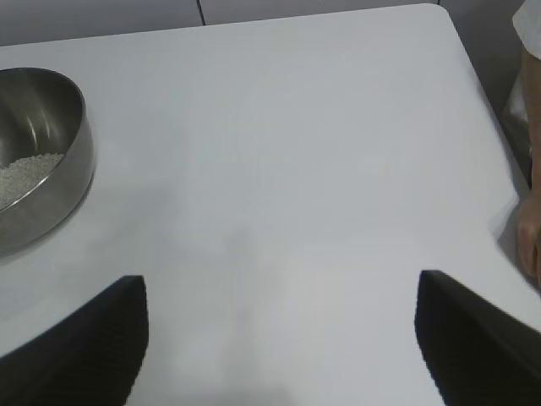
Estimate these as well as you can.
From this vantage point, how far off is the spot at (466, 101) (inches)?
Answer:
~19.5 inches
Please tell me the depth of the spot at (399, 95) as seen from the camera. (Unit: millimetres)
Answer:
~510 millimetres
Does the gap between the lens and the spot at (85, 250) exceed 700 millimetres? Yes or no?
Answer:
no
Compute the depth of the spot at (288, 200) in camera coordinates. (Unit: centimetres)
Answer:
~42.1 centimetres
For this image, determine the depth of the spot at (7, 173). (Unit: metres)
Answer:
~0.462 metres
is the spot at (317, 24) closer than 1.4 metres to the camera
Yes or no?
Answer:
yes
